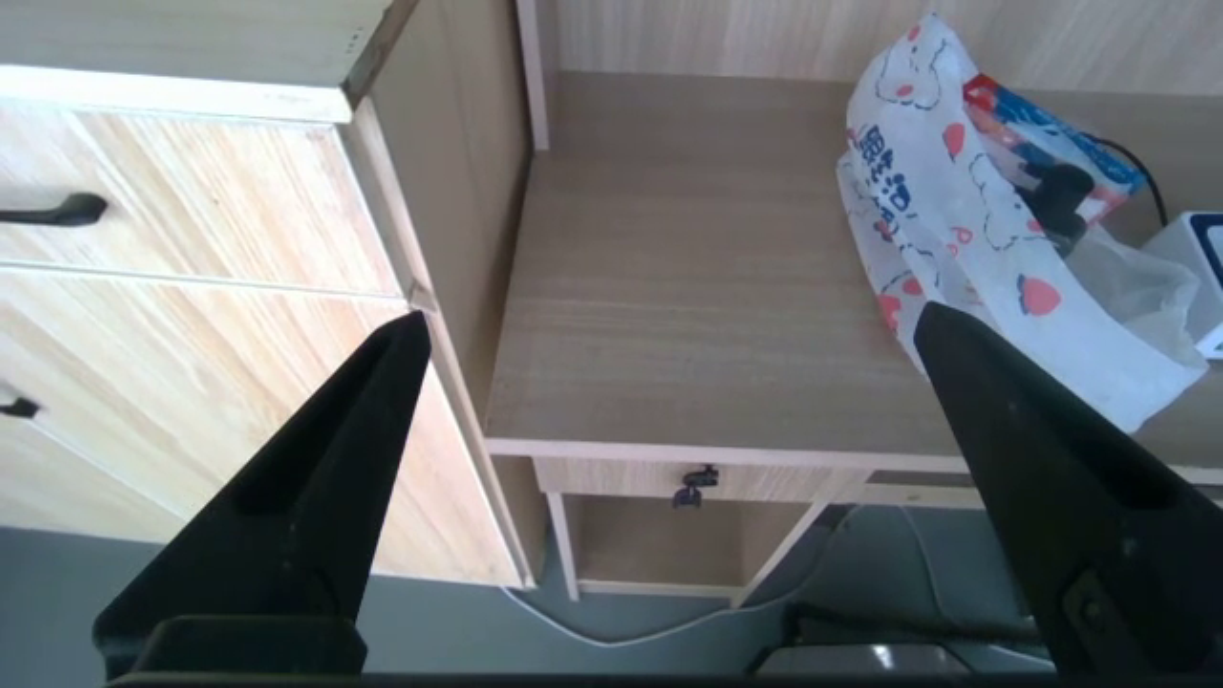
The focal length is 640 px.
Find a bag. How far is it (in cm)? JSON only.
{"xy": [975, 211], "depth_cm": 44.2}
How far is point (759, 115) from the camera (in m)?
0.682
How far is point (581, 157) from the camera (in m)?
0.638
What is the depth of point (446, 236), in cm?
43.3
